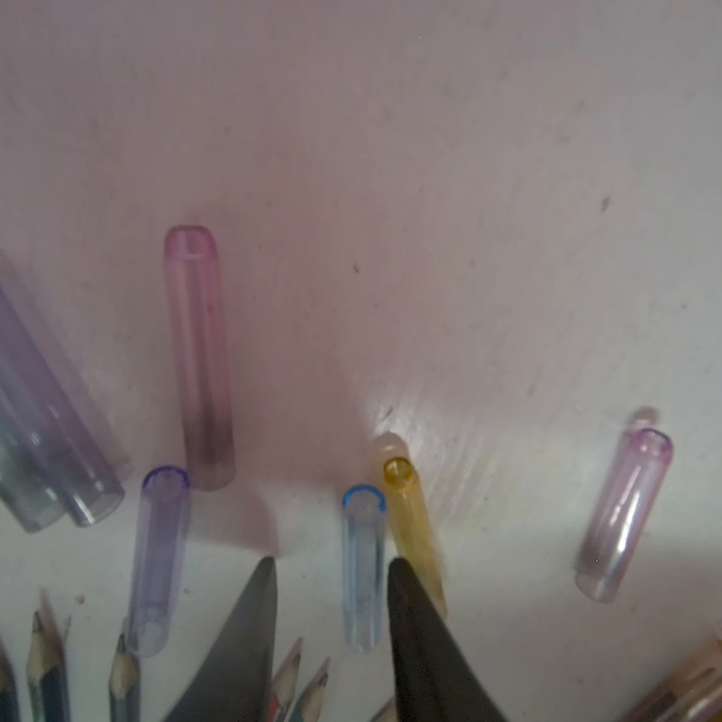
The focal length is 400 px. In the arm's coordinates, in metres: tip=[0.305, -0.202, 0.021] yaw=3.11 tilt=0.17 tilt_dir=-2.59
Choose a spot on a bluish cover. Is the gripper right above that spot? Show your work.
Bluish cover: pixel (364, 570)
Where the gripper would land: (327, 550)
Offset right in the picture ≈ 0.010 m
Offset up in the picture ≈ -0.008 m
Picture right, in the arm's axes = (cos(yaw), sin(yaw)) = (cos(3.11), sin(3.11)) = (-1.000, 0.032)
Picture up, in the arm's axes = (-sin(yaw), cos(yaw)) = (-0.032, -1.000)
Move = offset right × picture right + offset up × picture up = 0.010 × (-1.000, 0.032) + (-0.008) × (-0.032, -1.000) = (-0.010, 0.008) m
Target = tip + move = (0.305, -0.202) + (-0.010, 0.008) = (0.295, -0.194) m
Length of the move = √((-0.010)² + 0.008²) = 0.013 m
Lined up (within 0.02 m)? 0.013 < 0.02, so yes
